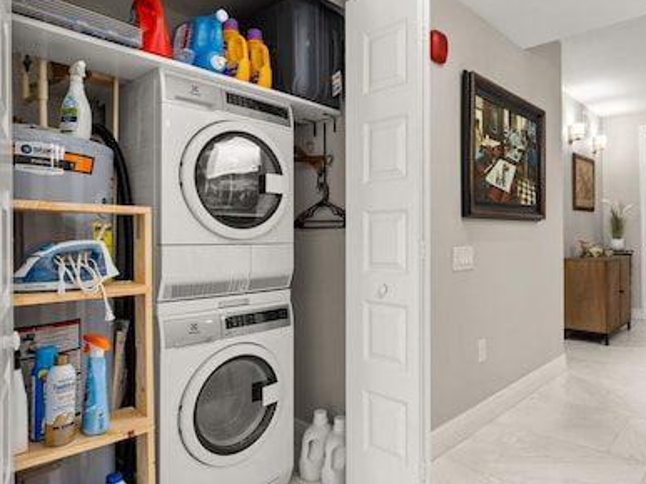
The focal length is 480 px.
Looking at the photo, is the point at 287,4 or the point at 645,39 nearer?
the point at 287,4

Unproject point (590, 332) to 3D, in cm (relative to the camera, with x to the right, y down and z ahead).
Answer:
(259, 88, 436)

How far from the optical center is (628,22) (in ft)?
10.4

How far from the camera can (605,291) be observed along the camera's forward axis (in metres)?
4.08

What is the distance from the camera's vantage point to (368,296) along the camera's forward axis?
1.80 metres

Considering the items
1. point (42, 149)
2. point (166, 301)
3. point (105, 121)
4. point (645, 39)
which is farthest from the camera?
point (645, 39)

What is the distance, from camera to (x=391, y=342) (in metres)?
1.72

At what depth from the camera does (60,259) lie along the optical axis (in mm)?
1401

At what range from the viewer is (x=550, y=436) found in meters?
2.42

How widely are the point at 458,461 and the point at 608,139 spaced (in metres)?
5.05

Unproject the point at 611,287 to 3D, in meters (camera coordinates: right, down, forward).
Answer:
(2.68, 0.42, 4.14)

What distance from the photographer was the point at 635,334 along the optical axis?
15.1ft

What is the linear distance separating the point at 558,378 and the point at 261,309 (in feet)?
8.28

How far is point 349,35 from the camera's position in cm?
187

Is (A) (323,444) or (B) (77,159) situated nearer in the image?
(B) (77,159)

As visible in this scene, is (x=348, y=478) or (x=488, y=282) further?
(x=488, y=282)

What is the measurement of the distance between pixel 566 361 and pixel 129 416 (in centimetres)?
341

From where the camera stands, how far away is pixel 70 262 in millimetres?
1417

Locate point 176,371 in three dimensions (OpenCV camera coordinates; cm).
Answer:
(-50, 45, 171)

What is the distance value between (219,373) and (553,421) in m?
1.94

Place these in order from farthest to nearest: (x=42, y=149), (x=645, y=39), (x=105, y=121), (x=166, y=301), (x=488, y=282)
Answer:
(x=645, y=39) > (x=488, y=282) > (x=105, y=121) > (x=166, y=301) > (x=42, y=149)

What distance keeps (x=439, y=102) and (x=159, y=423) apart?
1.86m

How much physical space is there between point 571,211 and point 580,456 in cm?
318
